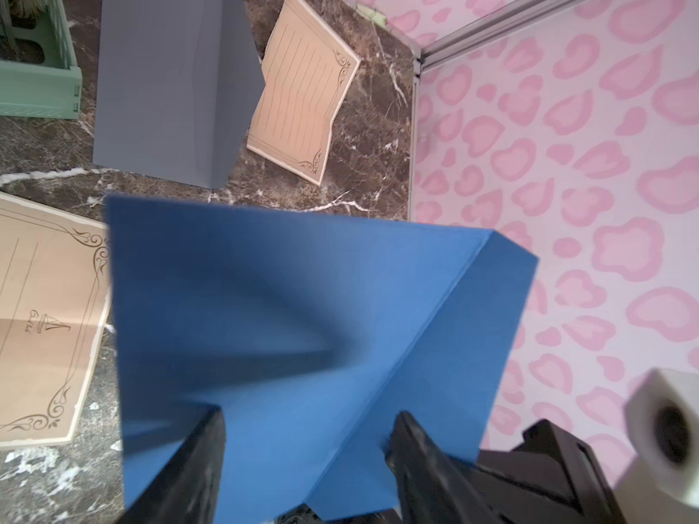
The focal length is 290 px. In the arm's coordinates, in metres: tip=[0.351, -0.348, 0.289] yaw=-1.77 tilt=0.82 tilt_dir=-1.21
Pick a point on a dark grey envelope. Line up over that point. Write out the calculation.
Dark grey envelope: pixel (172, 91)
Spot straight below the gripper: (127, 300)
Offset right in the picture ≈ 0.046 m
Offset up in the picture ≈ 0.201 m
Picture right, in the arm's axes = (cos(yaw), sin(yaw)) = (cos(-1.77), sin(-1.77)) = (-0.198, -0.980)
Picture up, in the arm's axes = (-sin(yaw), cos(yaw)) = (0.980, -0.198)
Move = offset right × picture right + offset up × picture up = 0.046 × (-0.198, -0.980) + 0.201 × (0.980, -0.198) = (0.188, -0.085) m
New position = tip + move = (0.351, -0.348) + (0.188, -0.085) = (0.539, -0.433) m
Distance to move = √(0.188² + (-0.085)²) = 0.206 m
Lined up before moving (within 0.02 m)? 0.206 ≥ 0.02, so no
